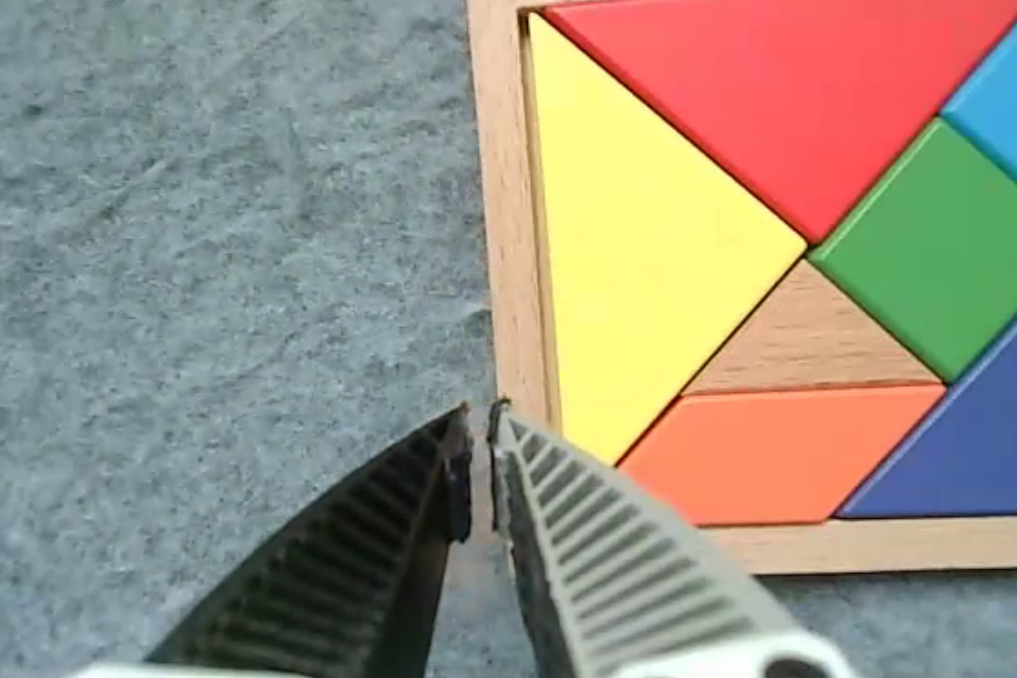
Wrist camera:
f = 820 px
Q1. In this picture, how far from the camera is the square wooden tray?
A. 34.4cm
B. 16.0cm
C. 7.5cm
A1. B.

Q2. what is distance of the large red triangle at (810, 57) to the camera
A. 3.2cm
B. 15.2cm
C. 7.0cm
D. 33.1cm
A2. B.

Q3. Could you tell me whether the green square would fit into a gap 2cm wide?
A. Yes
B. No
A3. B.

